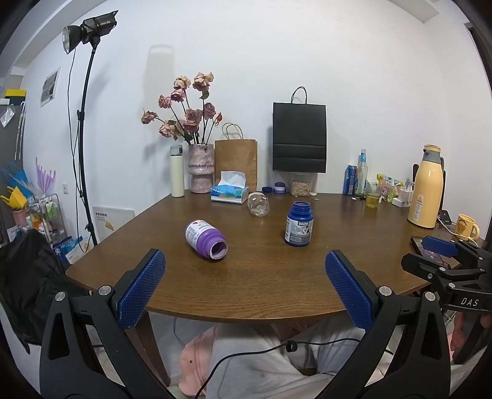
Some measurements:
Using depth, how far is the blue bottle @ (299, 223) from the tissue box @ (229, 192)?
(A) 388 millimetres
(B) 188 millimetres
(C) 802 millimetres
(D) 1656 millimetres
A

Tell me if the purple bottle @ (205, 235) is wider than 30 millimetres.
(A) No
(B) Yes
B

Work out which of the blue bottle @ (299, 223) and the round wooden table @ (277, 276) is closer to the camera.
(A) the round wooden table
(B) the blue bottle
A

The tissue box @ (229, 192) and the purple bottle @ (205, 235): which of them is farther from the lens?
(A) the tissue box
(B) the purple bottle
A

